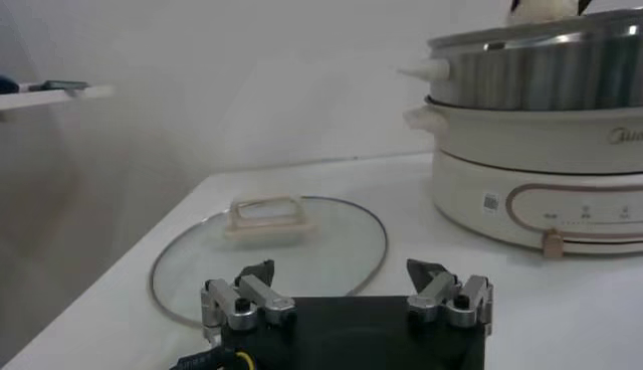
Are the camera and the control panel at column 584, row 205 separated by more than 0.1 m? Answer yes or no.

yes

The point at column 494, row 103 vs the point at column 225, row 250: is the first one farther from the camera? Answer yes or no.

no

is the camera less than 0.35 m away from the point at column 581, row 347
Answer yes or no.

yes

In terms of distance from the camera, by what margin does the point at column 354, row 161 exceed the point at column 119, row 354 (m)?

0.439 m

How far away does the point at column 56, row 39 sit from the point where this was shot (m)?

0.668 m

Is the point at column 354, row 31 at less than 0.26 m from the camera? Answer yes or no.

no

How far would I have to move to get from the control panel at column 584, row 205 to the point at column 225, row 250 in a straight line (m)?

0.386 m

